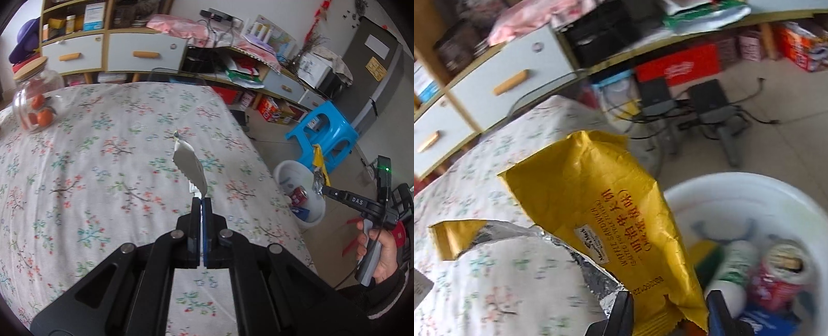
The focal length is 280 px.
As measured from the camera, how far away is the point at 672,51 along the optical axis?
874 mm

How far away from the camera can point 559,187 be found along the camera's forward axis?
133mm

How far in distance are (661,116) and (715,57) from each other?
0.369 metres

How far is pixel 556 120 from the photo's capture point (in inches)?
15.69

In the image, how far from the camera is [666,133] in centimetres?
69.9

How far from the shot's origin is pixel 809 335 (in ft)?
0.456

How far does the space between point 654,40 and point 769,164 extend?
48.3cm

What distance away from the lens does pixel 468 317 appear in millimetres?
231

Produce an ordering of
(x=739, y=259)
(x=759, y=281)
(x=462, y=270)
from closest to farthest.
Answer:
(x=759, y=281) → (x=739, y=259) → (x=462, y=270)

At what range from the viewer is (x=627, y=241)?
4.89 inches

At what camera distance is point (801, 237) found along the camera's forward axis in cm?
20.2

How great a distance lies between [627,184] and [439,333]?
0.303m

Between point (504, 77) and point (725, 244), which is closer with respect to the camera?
point (725, 244)

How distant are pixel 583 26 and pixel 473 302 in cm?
72.0

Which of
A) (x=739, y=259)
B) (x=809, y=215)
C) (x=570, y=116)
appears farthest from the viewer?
(x=570, y=116)

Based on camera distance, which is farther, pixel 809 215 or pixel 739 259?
pixel 739 259

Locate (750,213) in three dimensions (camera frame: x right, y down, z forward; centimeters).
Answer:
(12.4, 4.1, 24.6)

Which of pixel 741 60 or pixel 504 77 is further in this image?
pixel 741 60

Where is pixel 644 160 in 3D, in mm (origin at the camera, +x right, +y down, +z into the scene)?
(45, -13, 532)

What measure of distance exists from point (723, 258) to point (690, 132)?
0.527 m

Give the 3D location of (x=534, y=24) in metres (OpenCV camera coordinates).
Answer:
(-0.251, -0.410, 0.684)

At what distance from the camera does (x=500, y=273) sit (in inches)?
9.76

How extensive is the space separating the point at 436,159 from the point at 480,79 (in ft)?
1.260
